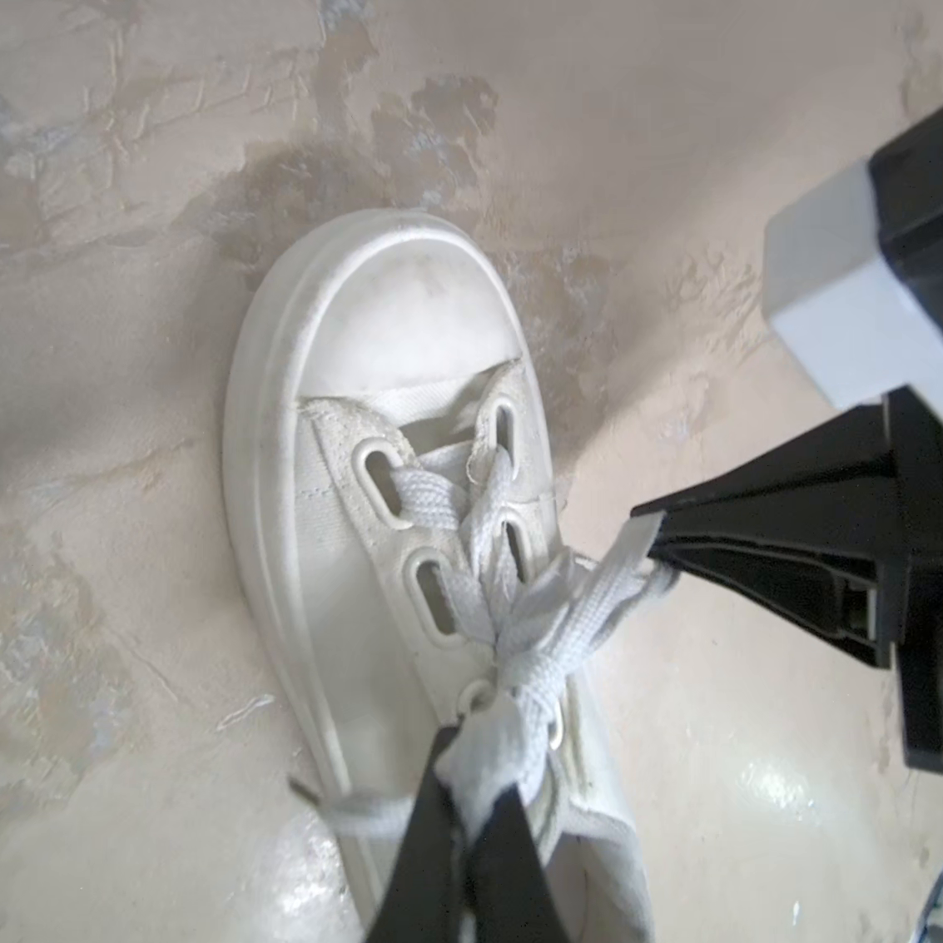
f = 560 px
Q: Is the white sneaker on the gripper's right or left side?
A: Left.
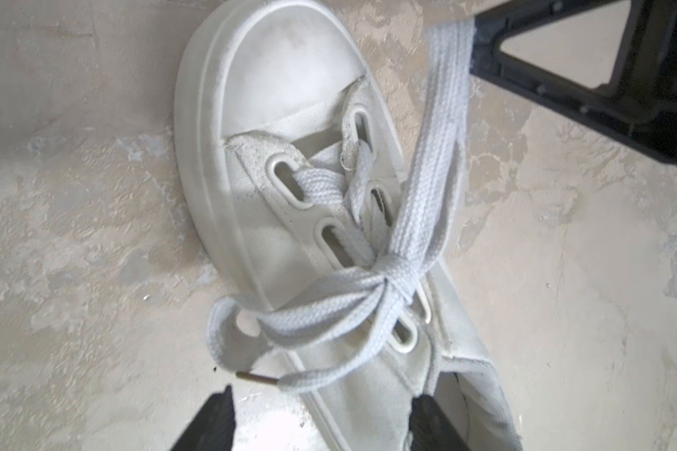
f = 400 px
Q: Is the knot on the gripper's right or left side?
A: Right.
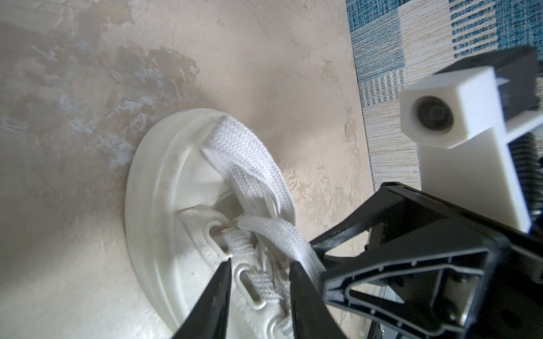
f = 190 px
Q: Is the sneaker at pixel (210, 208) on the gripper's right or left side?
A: Left.
